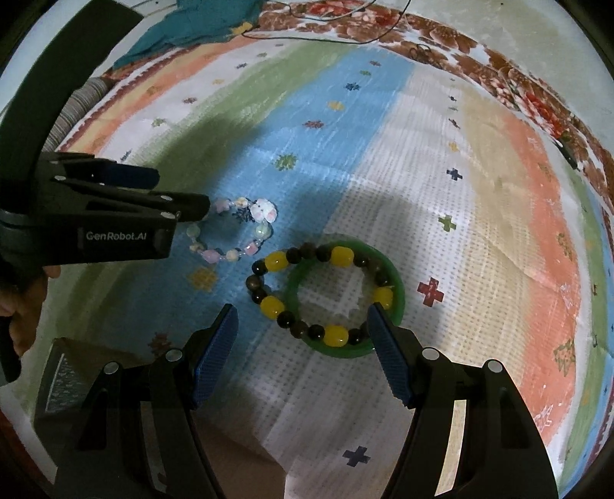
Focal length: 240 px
**Question:** Is point (439, 357) farther from the camera than point (411, 251)?
**Answer:** no

**Question:** Is point (189, 216) farther from the camera than point (165, 273)?
**Answer:** no

**Question:** Compute the depth of point (323, 238) in camera coordinates.
**Answer:** 157 mm

**Question:** How long would a straight line from point (189, 216) to point (323, 238) be?
**Answer:** 87 mm

